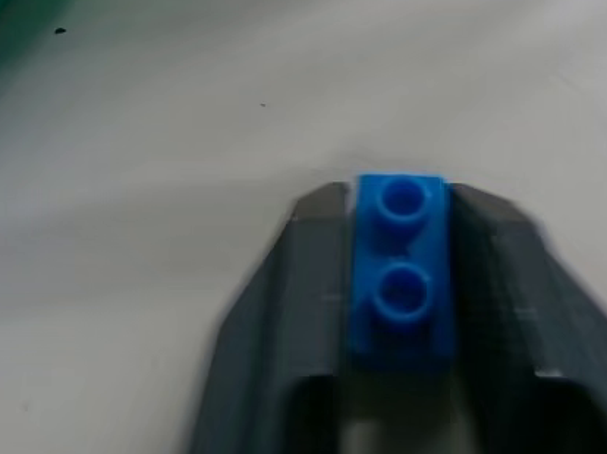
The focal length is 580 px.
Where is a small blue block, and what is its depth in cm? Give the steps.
Location: (401, 330)
Opposite edges: (401, 175), (401, 371)
Span in pixels = 371 − 175 = 196 px
Actual span ≈ 3.0 cm
Depth = focal length × actual span ÷ span in pixels = 580 × 3.0 ÷ 196 = 8.9 cm
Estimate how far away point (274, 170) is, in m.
0.117
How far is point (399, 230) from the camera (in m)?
0.088
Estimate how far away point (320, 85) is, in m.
0.131
